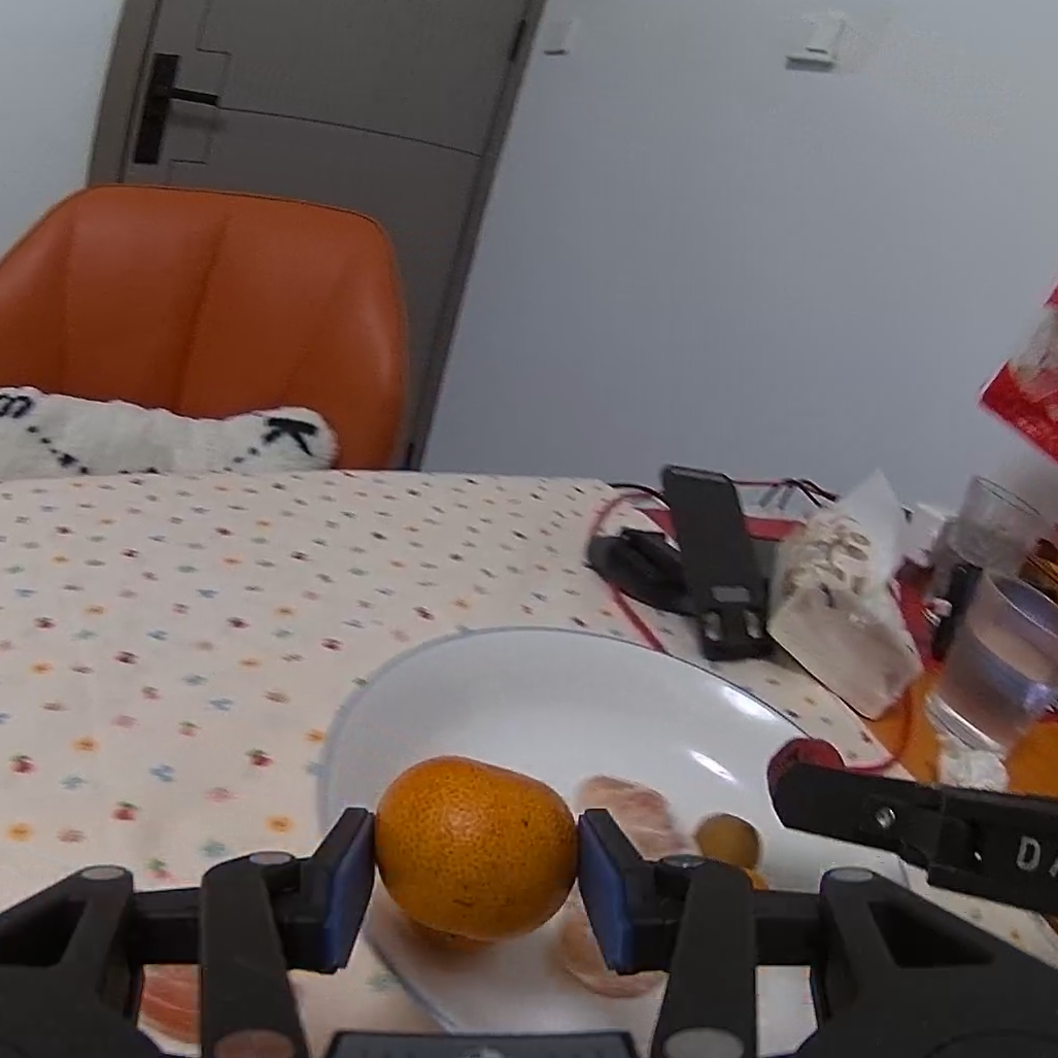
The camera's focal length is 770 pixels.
From the camera, how far is the white plate? A rough figure will do.
12 in.
is the small orange fruit near (474, 846) thinner than 1 in across
Nope.
